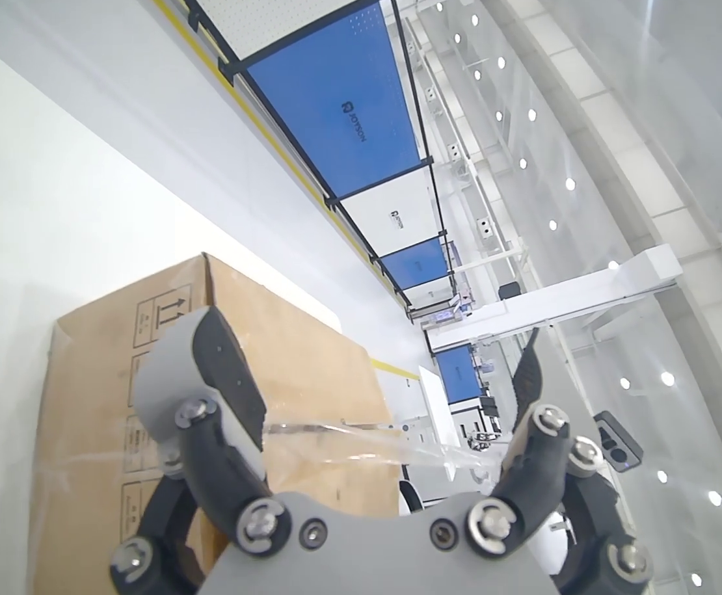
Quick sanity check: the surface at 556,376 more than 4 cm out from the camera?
Yes.
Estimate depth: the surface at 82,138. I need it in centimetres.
32.9 cm.
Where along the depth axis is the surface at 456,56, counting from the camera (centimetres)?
721.0 cm.
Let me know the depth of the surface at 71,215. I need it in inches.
11.6 in.
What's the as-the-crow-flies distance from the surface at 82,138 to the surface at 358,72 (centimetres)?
233.2 cm.
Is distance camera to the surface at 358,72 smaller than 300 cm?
Yes.
